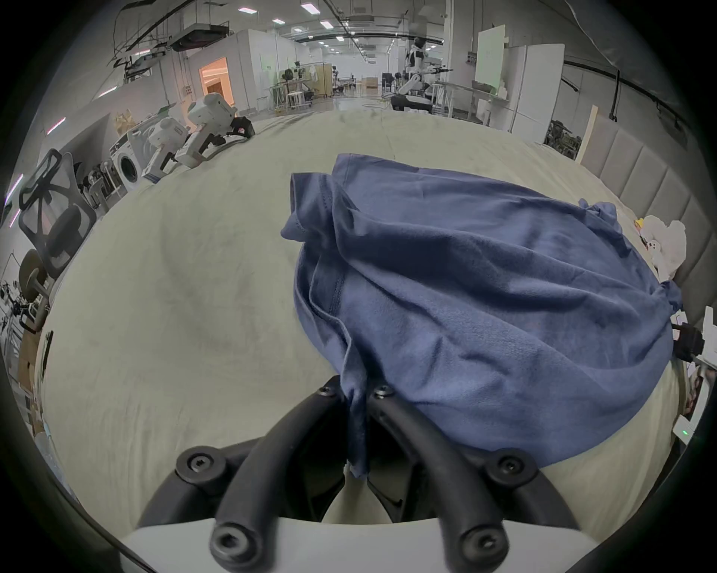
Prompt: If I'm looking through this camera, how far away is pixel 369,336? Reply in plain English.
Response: In this image, the depth of pixel 369,336 is roughly 112 mm.

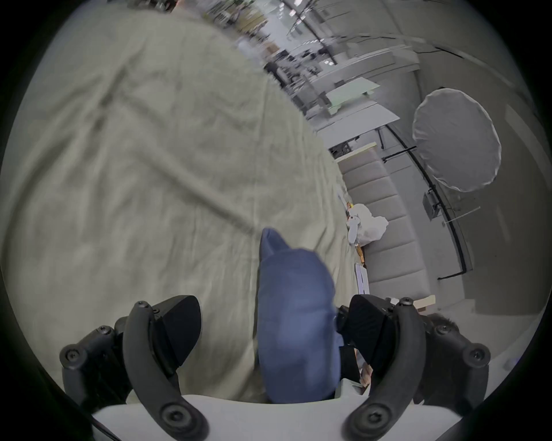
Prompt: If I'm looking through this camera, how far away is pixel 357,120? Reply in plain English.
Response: In this image, the depth of pixel 357,120 is roughly 2533 mm.

